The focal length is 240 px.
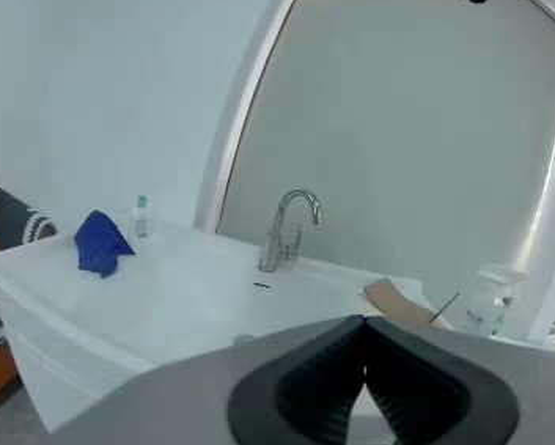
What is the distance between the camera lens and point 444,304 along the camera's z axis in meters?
0.92

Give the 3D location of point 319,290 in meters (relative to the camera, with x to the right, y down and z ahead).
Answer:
(0.114, 0.195, 0.671)

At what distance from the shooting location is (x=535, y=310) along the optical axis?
727 mm

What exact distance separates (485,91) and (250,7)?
1052 millimetres

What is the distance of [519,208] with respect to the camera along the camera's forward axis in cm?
78.0

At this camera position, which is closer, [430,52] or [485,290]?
[485,290]

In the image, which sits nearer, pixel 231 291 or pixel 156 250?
pixel 231 291

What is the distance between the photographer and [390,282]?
0.69 m

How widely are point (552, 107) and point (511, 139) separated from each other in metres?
0.45

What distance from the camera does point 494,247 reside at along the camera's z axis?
0.84 meters

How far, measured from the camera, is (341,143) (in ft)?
2.77

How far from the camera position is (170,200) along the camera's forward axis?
78.5 cm

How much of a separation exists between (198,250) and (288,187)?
15.05 inches

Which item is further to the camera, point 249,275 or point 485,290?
point 249,275

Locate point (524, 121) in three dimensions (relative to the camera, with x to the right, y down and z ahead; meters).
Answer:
(1.186, -0.505, 0.687)

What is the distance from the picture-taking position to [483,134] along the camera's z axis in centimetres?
74.5

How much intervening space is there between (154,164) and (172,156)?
68 millimetres

